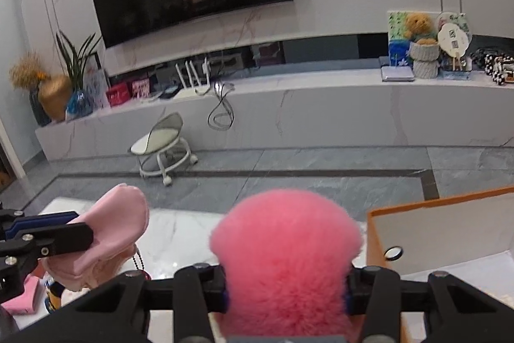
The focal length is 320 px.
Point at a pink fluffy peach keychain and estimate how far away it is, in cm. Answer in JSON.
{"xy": [285, 248], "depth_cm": 9.5}
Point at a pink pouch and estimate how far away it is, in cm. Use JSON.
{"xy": [117, 219], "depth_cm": 19.2}
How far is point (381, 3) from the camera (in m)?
1.290
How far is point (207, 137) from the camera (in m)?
1.633
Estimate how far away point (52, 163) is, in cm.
209.8
